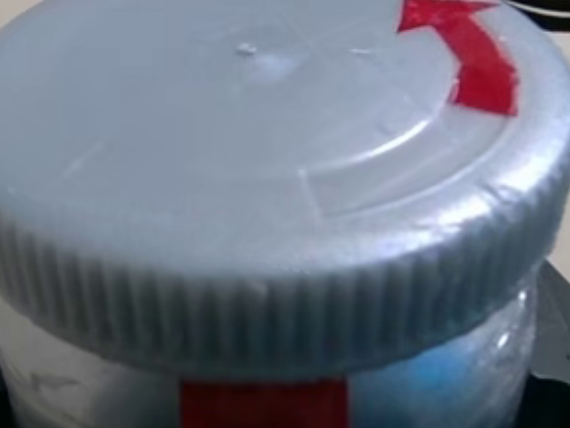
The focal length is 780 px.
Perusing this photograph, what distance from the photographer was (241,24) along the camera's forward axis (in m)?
0.08

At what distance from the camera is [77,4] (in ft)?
0.27

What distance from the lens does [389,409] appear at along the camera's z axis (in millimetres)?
69

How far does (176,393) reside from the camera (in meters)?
0.07

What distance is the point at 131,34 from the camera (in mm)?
78

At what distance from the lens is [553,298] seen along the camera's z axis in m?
0.09

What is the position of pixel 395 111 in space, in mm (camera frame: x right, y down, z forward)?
(9, -9, 69)

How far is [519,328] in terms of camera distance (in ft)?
0.26

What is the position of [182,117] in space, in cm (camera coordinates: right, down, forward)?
(-0.9, -0.9, 6.8)

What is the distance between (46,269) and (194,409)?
17 millimetres

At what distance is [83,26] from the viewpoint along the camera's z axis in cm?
7.9

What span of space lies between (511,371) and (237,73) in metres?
0.04

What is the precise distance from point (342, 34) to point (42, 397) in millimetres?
46

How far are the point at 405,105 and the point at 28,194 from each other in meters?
0.03
